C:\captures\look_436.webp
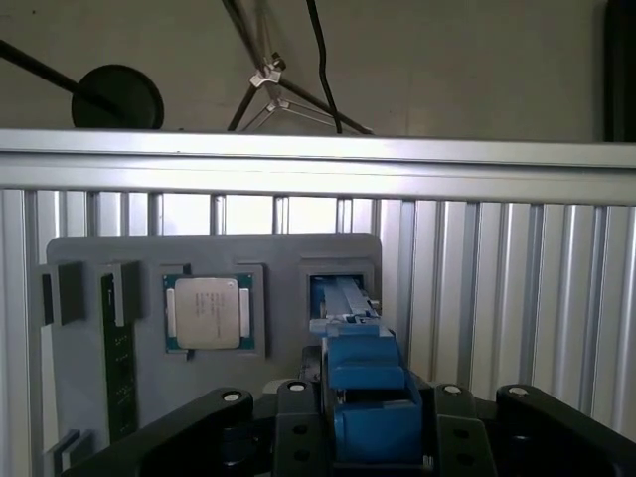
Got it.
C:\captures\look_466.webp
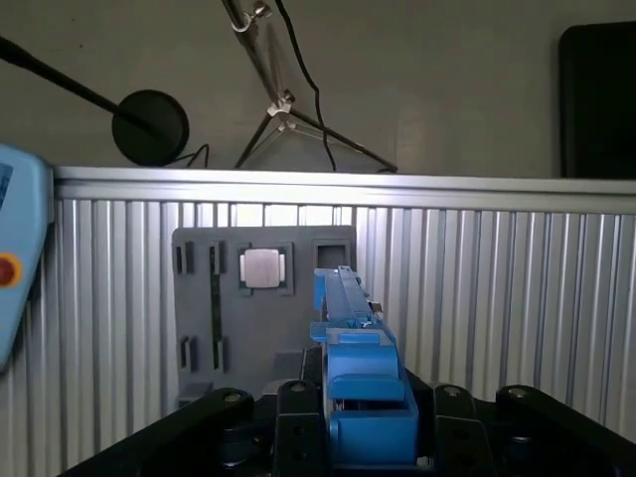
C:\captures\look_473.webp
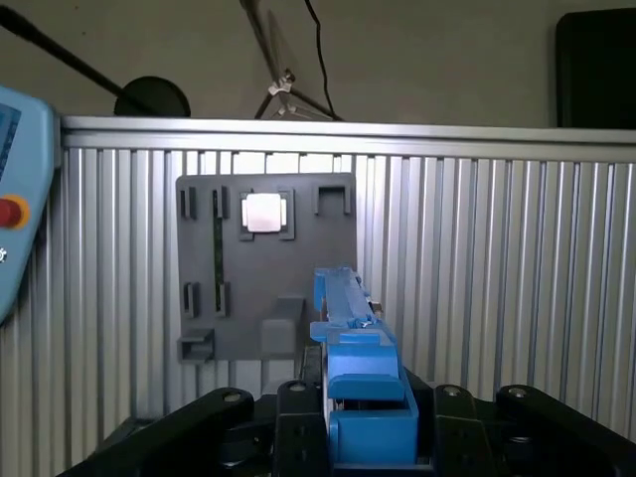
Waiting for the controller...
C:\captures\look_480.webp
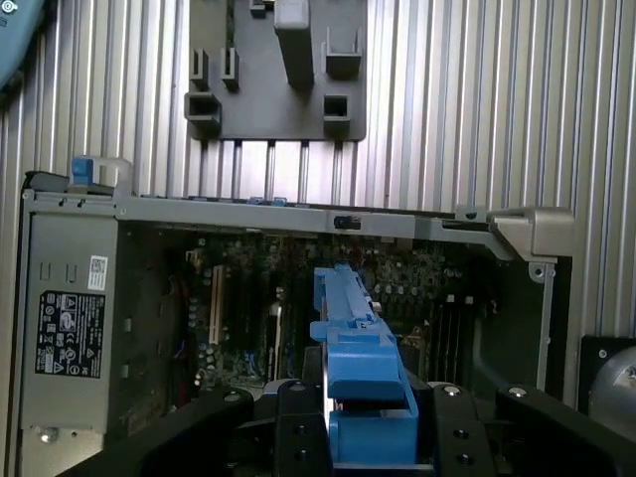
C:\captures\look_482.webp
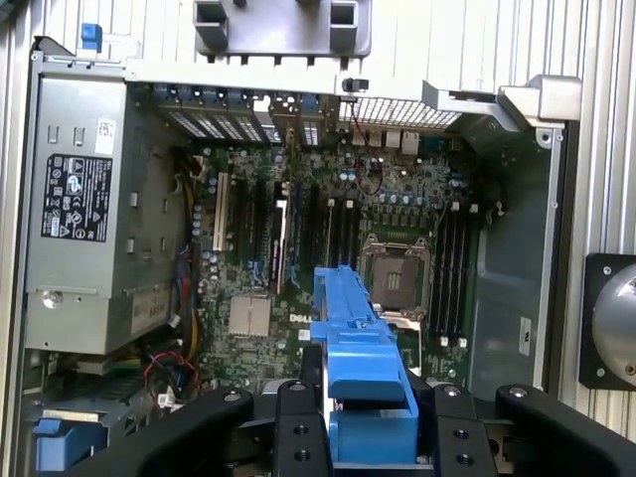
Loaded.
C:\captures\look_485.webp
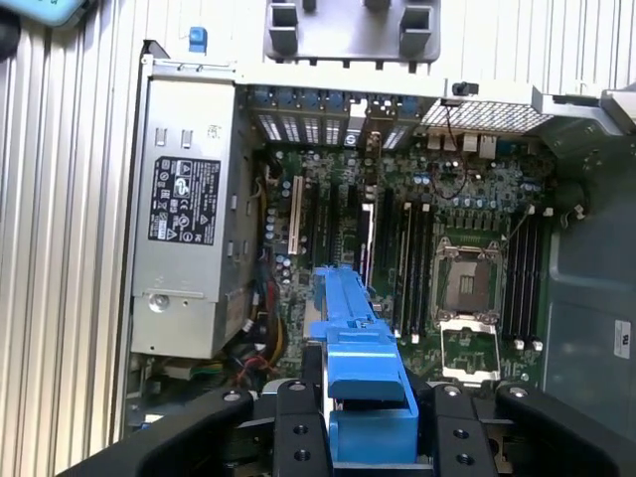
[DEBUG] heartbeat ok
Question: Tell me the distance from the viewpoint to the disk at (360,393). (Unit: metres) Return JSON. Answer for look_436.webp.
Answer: {"answer_m": 0.110}

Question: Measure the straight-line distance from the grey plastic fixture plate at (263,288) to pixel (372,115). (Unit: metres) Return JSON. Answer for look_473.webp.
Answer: {"answer_m": 0.969}

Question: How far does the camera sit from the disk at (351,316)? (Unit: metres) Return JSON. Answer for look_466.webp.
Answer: {"answer_m": 0.145}

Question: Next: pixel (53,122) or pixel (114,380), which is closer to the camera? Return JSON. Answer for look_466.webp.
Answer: {"answer": "pixel (114,380)"}

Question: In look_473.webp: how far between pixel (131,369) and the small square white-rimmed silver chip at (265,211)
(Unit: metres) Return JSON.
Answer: {"answer_m": 0.249}

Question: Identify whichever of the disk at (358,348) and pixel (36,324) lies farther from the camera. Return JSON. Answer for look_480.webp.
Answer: {"answer": "pixel (36,324)"}

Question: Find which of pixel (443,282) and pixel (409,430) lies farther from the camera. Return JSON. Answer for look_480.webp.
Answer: {"answer": "pixel (443,282)"}

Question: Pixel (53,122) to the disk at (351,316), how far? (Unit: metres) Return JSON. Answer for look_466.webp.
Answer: {"answer_m": 1.489}

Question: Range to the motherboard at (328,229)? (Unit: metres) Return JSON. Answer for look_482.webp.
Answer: {"answer_m": 0.437}

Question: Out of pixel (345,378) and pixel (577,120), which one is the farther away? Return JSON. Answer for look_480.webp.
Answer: {"answer": "pixel (577,120)"}

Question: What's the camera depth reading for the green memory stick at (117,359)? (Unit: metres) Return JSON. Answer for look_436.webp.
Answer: {"answer_m": 0.225}

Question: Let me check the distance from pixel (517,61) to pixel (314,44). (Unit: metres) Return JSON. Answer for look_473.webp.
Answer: {"answer_m": 0.658}

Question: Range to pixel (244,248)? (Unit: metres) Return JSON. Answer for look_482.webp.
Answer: {"answer_m": 0.443}

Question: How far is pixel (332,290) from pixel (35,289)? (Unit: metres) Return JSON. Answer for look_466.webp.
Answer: {"answer_m": 0.432}

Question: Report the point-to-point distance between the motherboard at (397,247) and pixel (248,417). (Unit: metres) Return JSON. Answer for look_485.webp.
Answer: {"answer_m": 0.348}

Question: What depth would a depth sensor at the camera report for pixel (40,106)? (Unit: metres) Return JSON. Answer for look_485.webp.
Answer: {"answer_m": 0.475}

